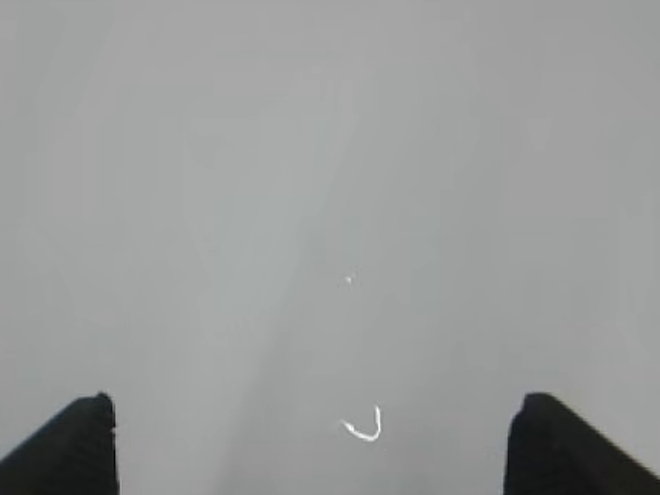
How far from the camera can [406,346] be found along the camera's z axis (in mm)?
344

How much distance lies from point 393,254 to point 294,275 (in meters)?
0.049

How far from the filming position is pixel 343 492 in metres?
0.314

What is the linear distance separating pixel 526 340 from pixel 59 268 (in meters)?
0.219

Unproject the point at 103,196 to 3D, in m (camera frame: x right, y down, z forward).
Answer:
(-0.110, -0.025, 0.367)

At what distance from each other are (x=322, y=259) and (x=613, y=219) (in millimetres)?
146

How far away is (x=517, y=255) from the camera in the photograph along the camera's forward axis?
1.203ft

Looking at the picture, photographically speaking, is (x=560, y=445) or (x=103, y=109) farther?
(x=103, y=109)

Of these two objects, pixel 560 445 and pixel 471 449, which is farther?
pixel 471 449

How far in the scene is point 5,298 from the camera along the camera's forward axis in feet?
1.121

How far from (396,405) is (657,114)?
0.703 ft

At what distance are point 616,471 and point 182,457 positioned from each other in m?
0.251

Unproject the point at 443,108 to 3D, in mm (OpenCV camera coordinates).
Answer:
(60, -73, 401)

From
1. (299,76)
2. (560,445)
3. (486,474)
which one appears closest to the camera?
(560,445)

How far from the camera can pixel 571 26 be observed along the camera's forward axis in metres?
0.429

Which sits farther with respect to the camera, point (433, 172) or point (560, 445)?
point (433, 172)

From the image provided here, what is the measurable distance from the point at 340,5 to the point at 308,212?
0.132 m

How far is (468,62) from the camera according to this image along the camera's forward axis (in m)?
0.415

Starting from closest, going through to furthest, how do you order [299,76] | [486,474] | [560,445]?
[560,445] < [486,474] < [299,76]

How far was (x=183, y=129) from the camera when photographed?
0.386m

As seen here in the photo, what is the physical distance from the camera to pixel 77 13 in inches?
16.28

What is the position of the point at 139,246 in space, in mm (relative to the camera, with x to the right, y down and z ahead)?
(-91, 0, 357)

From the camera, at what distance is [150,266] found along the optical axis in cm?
35.3
